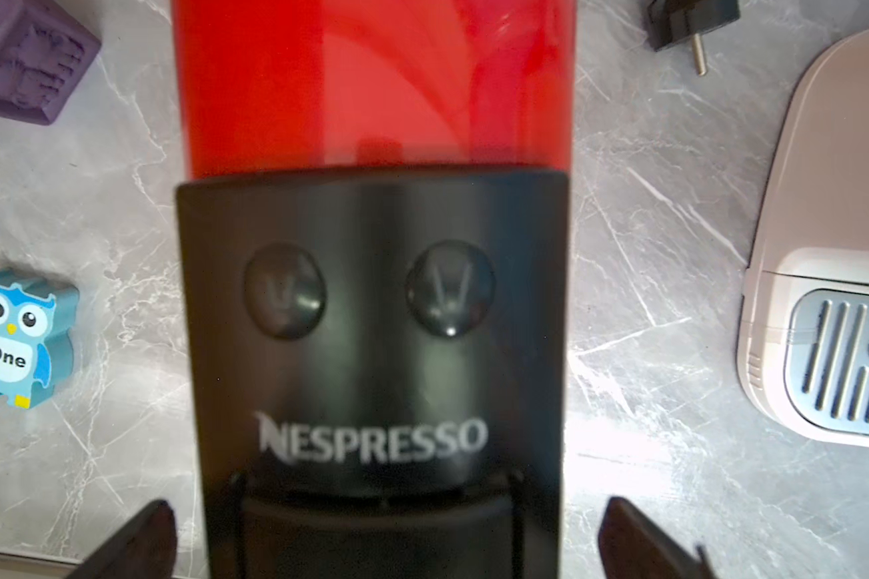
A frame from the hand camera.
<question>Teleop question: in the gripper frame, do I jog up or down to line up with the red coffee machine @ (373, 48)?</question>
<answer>It's up in the gripper's frame.</answer>
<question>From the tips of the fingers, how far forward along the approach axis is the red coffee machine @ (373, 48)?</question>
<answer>12 mm or so.</answer>
